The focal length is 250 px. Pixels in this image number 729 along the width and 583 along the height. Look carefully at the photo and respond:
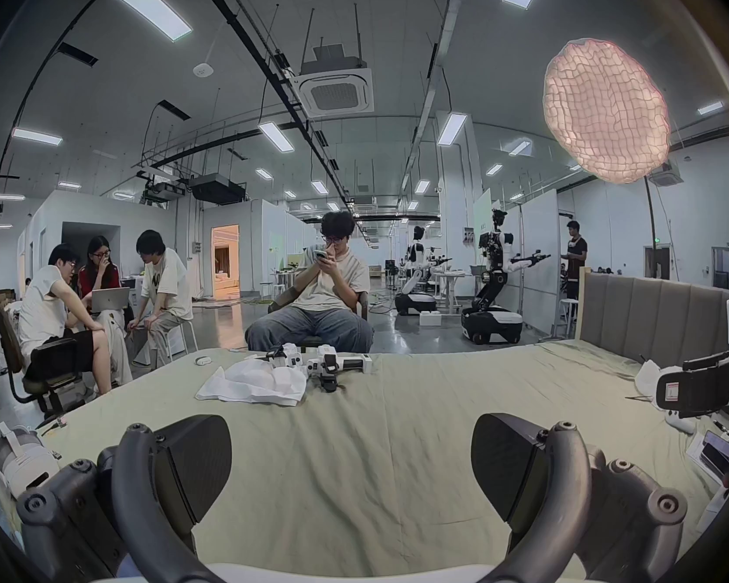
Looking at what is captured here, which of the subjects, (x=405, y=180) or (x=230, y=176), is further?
(x=405, y=180)

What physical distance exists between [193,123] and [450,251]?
7127mm

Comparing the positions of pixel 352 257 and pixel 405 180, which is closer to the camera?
pixel 352 257

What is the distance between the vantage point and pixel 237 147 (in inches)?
227.26

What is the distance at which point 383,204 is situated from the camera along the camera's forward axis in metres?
7.743

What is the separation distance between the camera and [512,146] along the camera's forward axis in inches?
218.68

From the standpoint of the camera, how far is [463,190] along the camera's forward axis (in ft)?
18.360

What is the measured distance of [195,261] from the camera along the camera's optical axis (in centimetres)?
629.6

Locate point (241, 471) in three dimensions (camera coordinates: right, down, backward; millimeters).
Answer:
(-224, 334, -338)

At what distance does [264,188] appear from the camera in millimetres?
7144

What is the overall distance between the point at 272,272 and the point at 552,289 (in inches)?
266.04

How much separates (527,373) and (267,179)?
8.121 m

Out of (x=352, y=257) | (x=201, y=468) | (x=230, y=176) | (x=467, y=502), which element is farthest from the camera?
(x=230, y=176)

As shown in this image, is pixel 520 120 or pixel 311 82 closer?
pixel 311 82

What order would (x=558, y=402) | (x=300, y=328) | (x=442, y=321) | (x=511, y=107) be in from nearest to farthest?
(x=558, y=402)
(x=300, y=328)
(x=442, y=321)
(x=511, y=107)

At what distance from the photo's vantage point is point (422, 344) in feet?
8.878

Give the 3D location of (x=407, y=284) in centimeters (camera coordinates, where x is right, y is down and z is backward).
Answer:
(74.7, -12.6, -421.9)

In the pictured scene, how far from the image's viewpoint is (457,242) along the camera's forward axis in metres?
5.635

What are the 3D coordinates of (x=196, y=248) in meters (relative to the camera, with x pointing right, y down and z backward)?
(-5.064, -1.334, -6.291)

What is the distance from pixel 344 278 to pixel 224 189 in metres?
6.214

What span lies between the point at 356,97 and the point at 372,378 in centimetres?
358.5

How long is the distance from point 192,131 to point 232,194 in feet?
7.379

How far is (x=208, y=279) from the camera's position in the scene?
21.536 feet
